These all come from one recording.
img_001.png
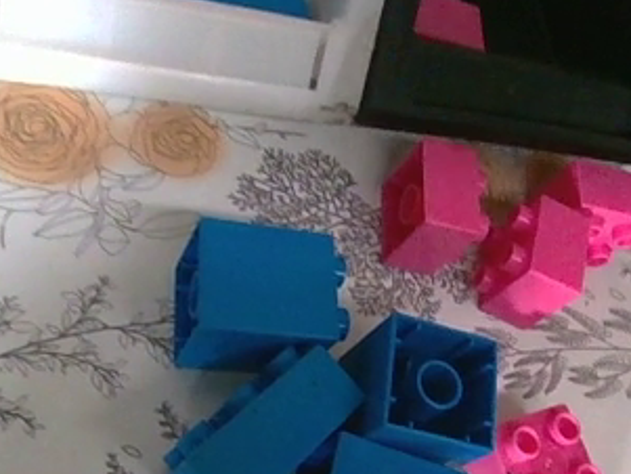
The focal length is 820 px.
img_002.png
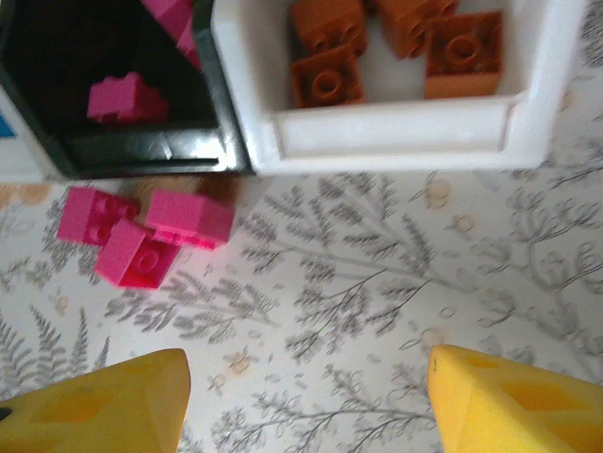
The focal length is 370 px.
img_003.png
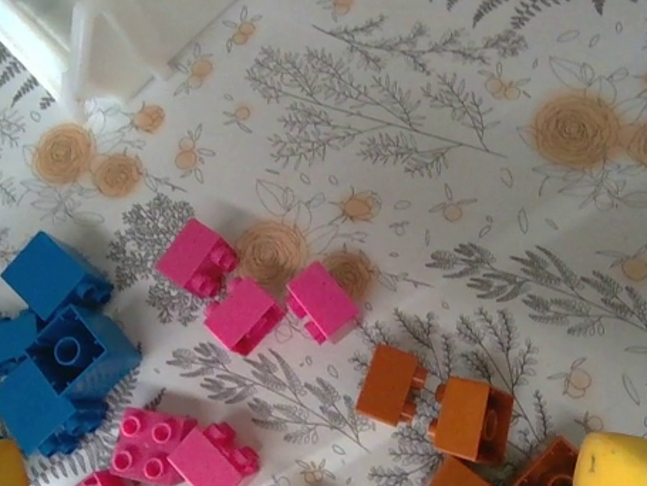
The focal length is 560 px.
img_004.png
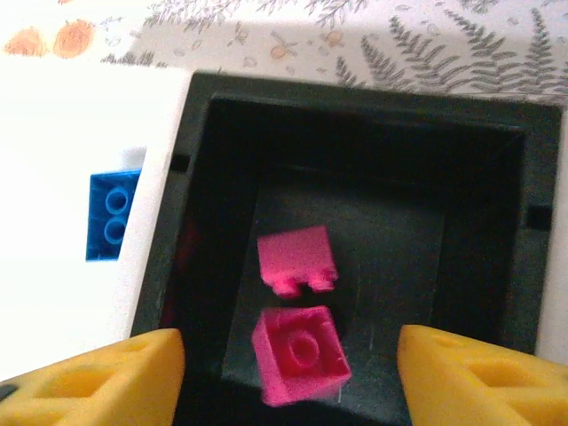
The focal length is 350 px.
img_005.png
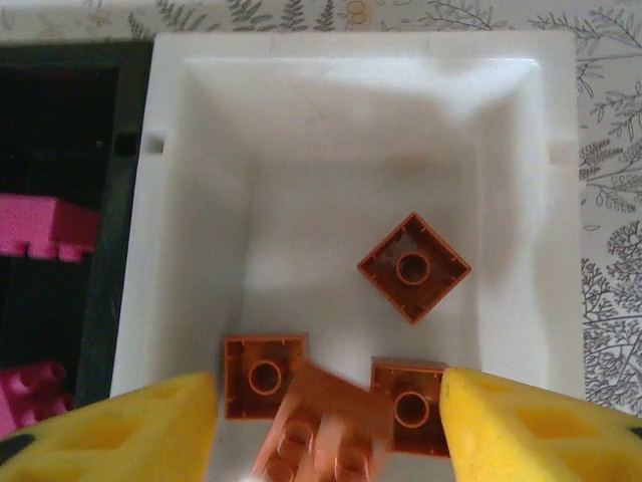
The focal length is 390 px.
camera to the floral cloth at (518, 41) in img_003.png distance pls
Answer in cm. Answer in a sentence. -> I'd say 31.5 cm.
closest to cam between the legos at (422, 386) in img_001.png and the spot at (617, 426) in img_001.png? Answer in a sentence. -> The legos at (422, 386) in img_001.png is closer to the camera.
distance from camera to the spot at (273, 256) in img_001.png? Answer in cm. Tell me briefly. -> 22.0 cm.
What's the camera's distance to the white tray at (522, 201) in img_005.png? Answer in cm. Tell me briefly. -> Roughly 11.2 cm from the viewpoint.
